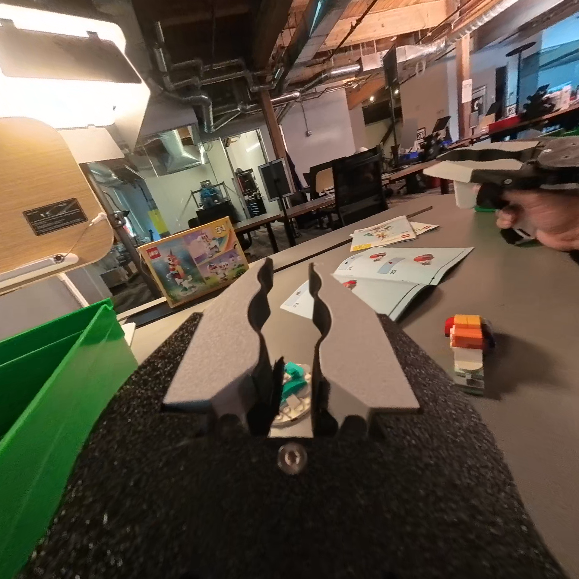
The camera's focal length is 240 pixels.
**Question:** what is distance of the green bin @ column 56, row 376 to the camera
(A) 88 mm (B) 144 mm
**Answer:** B

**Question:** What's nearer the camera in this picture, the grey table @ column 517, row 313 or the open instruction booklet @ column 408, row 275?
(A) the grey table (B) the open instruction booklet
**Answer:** A

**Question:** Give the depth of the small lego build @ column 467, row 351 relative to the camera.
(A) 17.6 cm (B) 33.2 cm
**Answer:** A

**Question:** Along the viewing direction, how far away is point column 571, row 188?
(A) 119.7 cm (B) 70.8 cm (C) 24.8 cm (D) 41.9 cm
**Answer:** C

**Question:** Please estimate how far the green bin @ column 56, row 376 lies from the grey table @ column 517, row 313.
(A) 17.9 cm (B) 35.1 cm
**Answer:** B

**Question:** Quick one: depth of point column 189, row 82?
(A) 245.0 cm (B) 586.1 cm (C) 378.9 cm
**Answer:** C

